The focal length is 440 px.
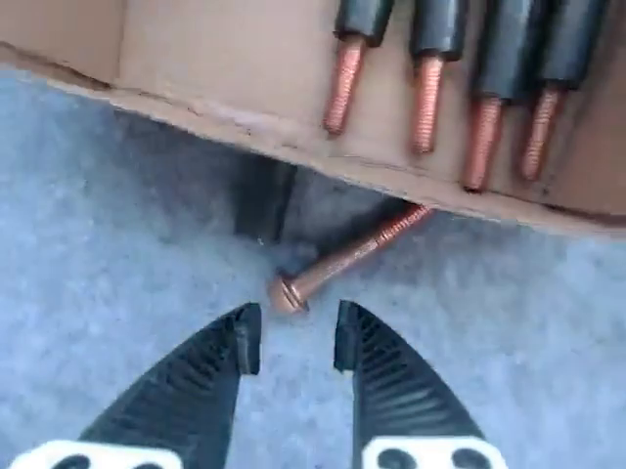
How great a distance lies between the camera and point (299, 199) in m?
0.177

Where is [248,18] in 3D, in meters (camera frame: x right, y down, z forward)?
(-0.020, -0.077, 0.163)

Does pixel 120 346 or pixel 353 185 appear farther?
pixel 120 346

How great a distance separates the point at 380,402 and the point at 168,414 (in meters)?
0.041

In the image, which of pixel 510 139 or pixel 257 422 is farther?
pixel 257 422

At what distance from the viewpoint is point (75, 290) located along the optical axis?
20.3 centimetres

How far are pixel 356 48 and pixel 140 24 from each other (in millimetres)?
80

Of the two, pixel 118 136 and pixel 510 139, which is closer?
pixel 510 139

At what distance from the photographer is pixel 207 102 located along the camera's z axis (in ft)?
0.554

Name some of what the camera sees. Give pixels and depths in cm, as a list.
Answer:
- bare copper bolt (342, 259): 17.1 cm
- grey desk (117, 234): 19.6 cm
- cardboard box (165, 38): 16.7 cm

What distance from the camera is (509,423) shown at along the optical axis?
175 millimetres

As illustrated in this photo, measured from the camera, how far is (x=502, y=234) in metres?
0.166

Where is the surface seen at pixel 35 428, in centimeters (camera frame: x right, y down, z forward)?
(-13.0, 9.7, 21.5)

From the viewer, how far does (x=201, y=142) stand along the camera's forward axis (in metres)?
0.183

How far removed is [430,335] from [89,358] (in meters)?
0.153

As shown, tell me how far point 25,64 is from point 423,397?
0.128 meters

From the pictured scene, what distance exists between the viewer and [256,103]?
0.167 meters

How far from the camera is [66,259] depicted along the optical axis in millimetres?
202
